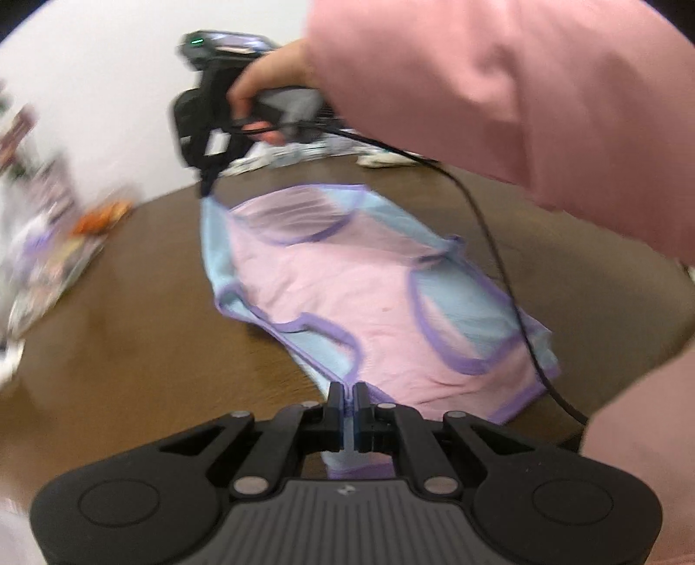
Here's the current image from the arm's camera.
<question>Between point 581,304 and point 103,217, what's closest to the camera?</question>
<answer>Point 581,304.</answer>
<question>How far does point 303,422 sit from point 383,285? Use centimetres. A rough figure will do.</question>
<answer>23 cm.</answer>
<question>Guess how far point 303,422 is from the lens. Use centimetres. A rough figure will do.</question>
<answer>10 cm.</answer>
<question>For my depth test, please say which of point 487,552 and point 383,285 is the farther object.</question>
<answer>Point 383,285.</answer>
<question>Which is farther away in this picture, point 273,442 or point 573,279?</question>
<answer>Point 573,279.</answer>
